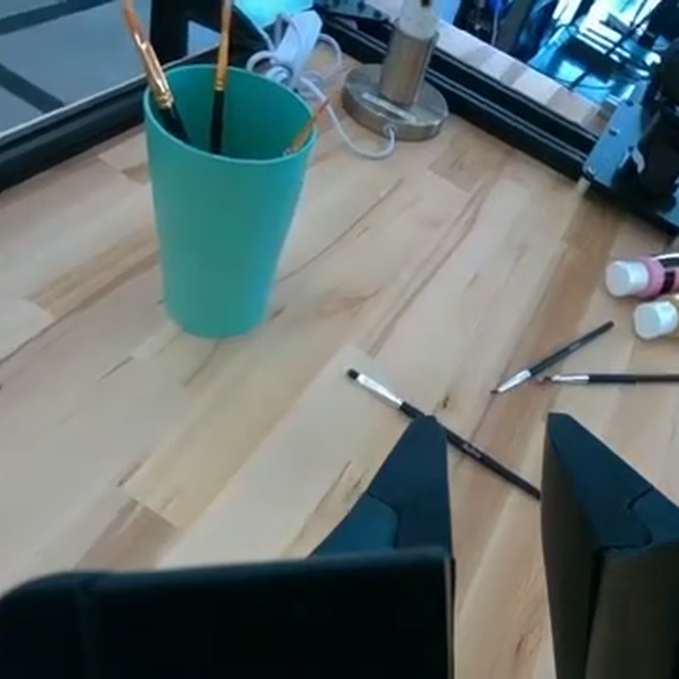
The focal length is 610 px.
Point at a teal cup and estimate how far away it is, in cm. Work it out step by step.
Pixel: (225, 197)
Endpoints: (155, 205), (298, 194)
Size in the image = sqrt((298 - 155)^2 + (205 - 194)^2) = 143 px
Real size: about 6.7 cm
Distance from the camera = focal length * real size / size in the image = 610 * 6.7 / 143 = 28.6 cm
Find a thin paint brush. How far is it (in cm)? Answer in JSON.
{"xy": [217, 110], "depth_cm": 29.5}
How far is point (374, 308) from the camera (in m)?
0.41
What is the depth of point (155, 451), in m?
0.30
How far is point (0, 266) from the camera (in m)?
0.34
